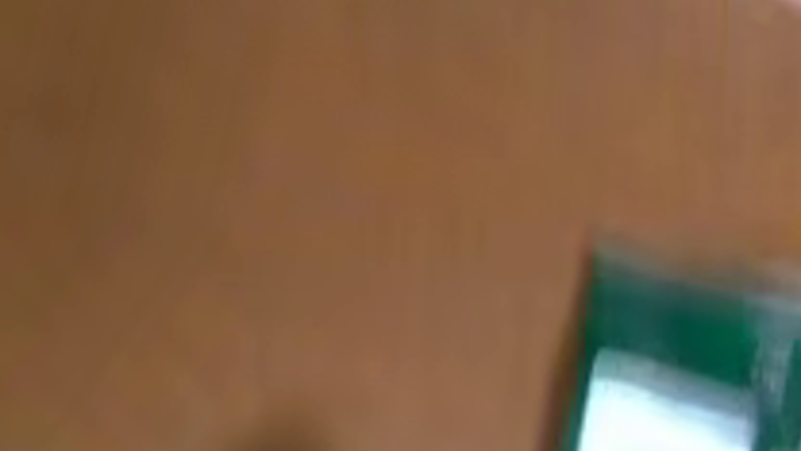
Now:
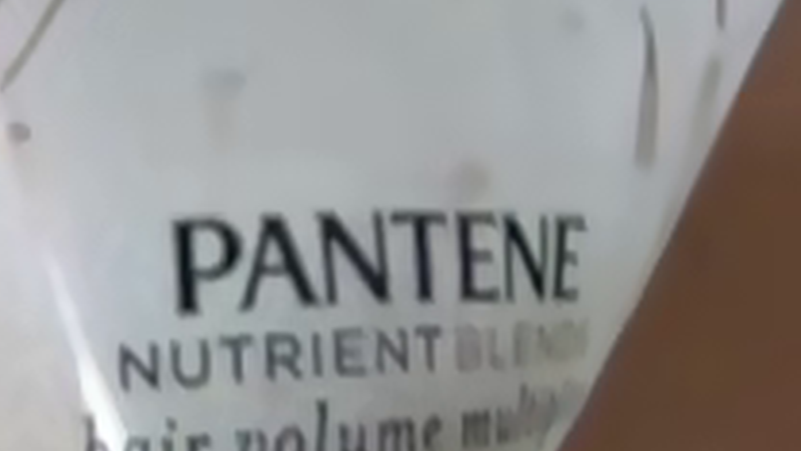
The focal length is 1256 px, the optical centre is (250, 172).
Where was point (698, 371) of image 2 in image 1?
[389, 212]
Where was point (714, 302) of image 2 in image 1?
[417, 126]
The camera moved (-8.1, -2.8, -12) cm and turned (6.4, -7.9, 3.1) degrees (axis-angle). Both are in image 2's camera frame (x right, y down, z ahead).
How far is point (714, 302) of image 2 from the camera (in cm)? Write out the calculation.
In image 1: (417, 126)
Lens distortion: small
With the camera's turn undone = (417, 126) rotated by (-6.4, 7.9, -3.1) degrees = (599, 253)
Parallax in x = 599 - 714 = -115 px
Pixels from centre = 599 - 250 = 349 px
Depth = (focal length · move right - pixels from centre · move ahead) / parallax = (1256 · (-8.1) - 349 · (-12)) / (-115) = (-10173.6 - (-4188)) / (-115) = -5985.6 / (-115) = 52.0 cm
